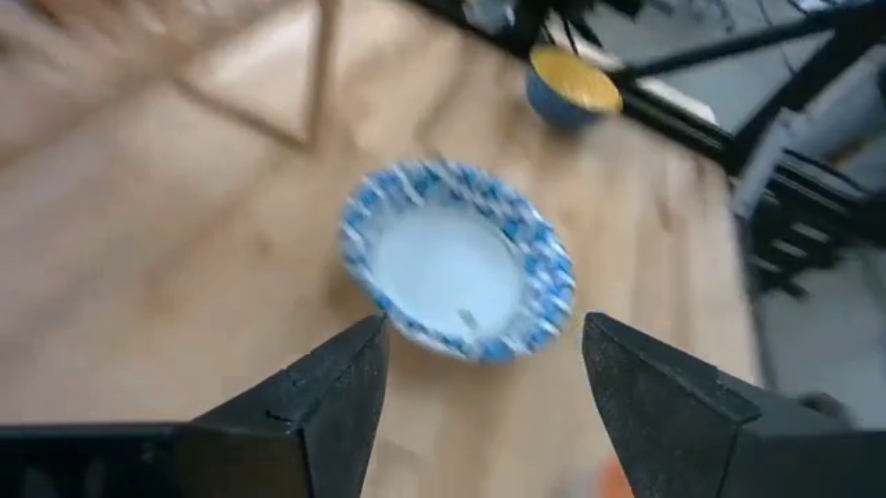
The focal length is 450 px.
The distance from the fingertips to the wide blue-patterned bowl at (x=460, y=263) is 27.1 cm.
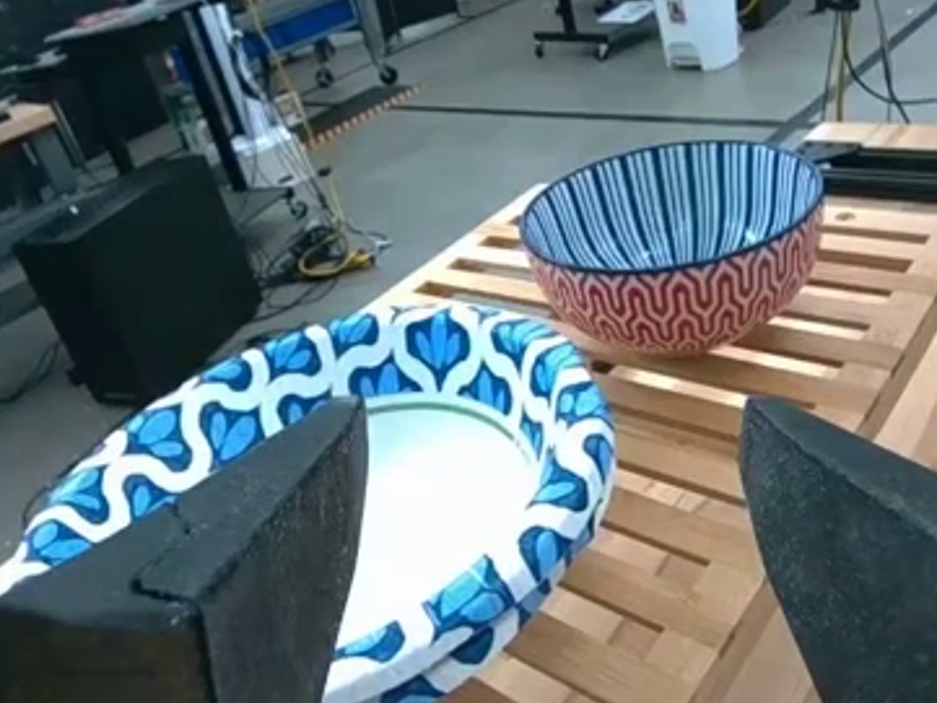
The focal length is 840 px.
The distance from the fingertips to the wide blue-patterned bowl at (x=491, y=455) is 18.4 cm.
